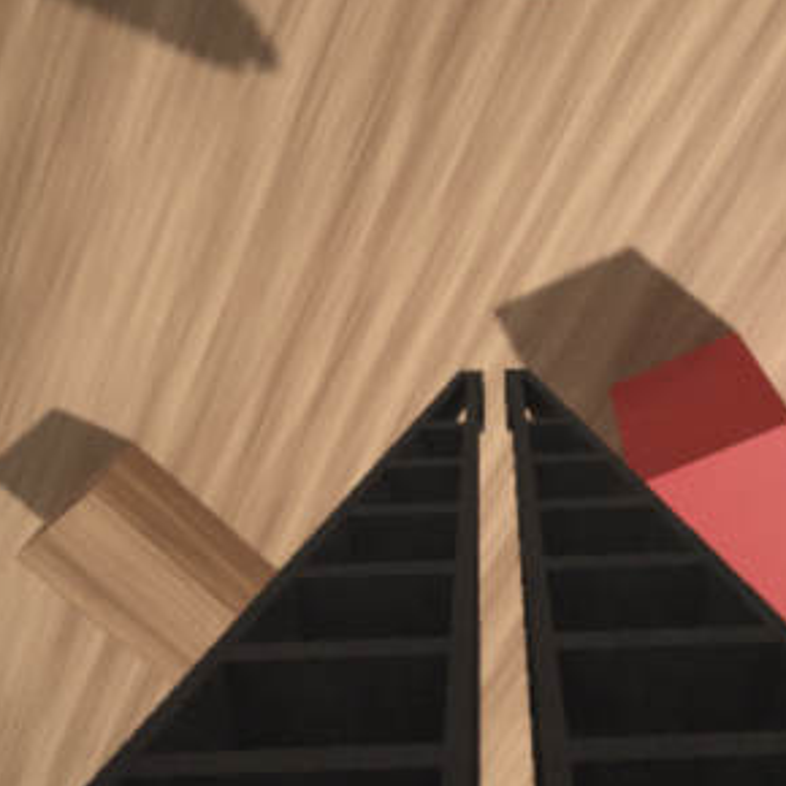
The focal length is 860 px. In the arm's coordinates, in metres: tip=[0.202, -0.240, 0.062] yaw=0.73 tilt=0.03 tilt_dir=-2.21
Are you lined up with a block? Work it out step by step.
Block: pixel (752, 491)
Spot straight below the gripper: (499, 240)
Error right in the image: about 0.062 m
Error up in the image: about -0.050 m
Image right, in the arm's axes = (cos(yaw), sin(yaw)) = (cos(0.73), sin(0.73)) = (0.745, 0.667)
Image up, in the arm's axes = (-sin(yaw), cos(yaw)) = (-0.667, 0.745)
Move = error right * image right + error up * image up = 0.062 * (0.745, 0.667) + (-0.050) * (-0.667, 0.745) = (0.080, 0.004) m
Target = tip + move = (0.202, -0.240) + (0.080, 0.004) = (0.282, -0.236) m
Length of the move = sqrt(0.080^2 + 0.004^2) = 0.080 m
Lined up (within 0.02 m)? 0.080 >= 0.02, so no
